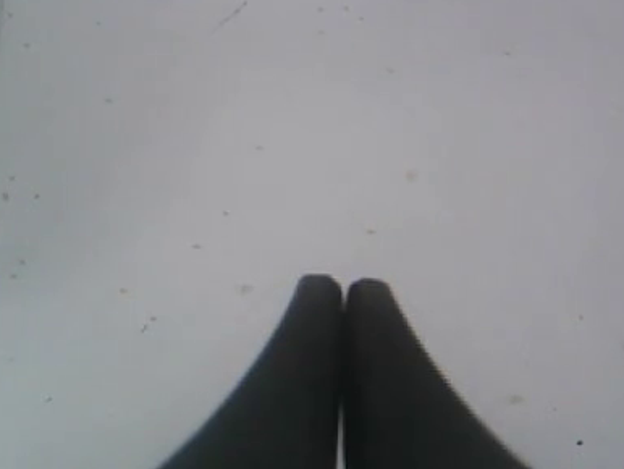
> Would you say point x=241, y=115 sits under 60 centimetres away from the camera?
yes
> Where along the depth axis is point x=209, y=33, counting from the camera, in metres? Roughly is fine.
0.31
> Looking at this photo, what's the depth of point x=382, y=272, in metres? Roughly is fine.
0.28
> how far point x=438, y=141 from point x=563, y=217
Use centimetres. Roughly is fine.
5
